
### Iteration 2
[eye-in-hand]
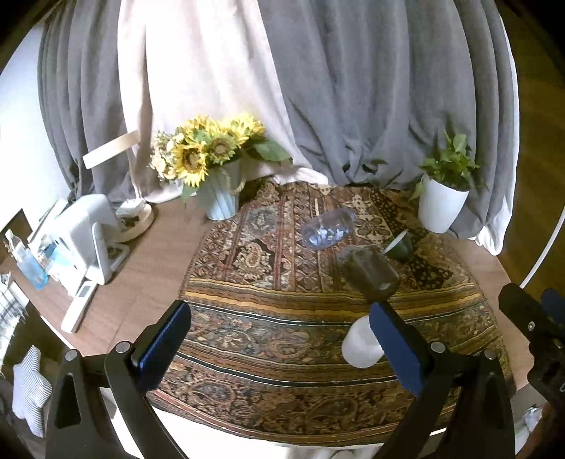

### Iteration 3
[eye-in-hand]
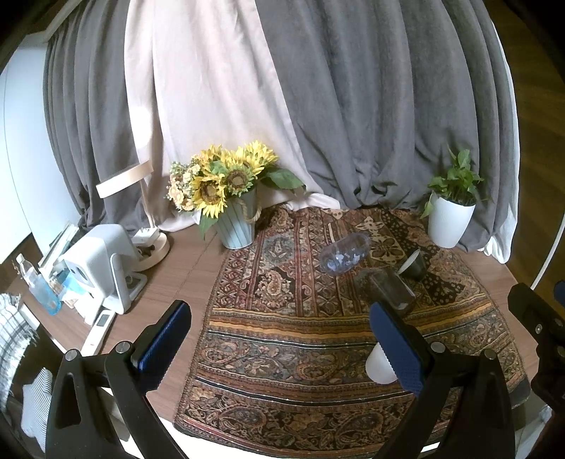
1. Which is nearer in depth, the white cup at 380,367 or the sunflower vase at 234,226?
Should be the white cup.
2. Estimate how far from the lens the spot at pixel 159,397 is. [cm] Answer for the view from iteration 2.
Looks like 22.6 centimeters.
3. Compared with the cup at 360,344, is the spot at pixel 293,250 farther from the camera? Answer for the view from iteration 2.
Yes
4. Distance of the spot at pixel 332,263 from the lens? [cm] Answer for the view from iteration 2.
That's 43.7 centimeters.
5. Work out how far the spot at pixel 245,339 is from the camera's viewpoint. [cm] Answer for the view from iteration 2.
The spot at pixel 245,339 sits about 31.7 centimeters away.
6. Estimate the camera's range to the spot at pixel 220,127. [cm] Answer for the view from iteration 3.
Around 53.3 centimeters.
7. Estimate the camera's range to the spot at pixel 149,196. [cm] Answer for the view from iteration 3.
Estimated at 65.6 centimeters.
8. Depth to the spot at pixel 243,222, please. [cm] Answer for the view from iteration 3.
It's roughly 54.9 centimeters from the lens.
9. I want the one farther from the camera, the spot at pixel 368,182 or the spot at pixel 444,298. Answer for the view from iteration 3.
The spot at pixel 368,182 is more distant.
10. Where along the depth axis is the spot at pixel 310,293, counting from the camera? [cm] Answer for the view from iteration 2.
38.3 centimeters.
